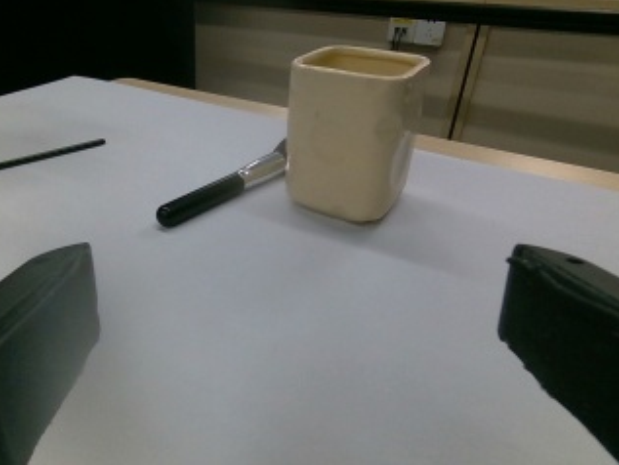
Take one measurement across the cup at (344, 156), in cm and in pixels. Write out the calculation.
Physical size ≈ 13.2 cm
Endpoints: (335, 216), (363, 48)
Size in the image = √((363 - 335)² + (216 - 48)²) = 170 px
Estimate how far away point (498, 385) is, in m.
0.201
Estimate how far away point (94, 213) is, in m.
0.331
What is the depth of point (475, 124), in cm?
142.4
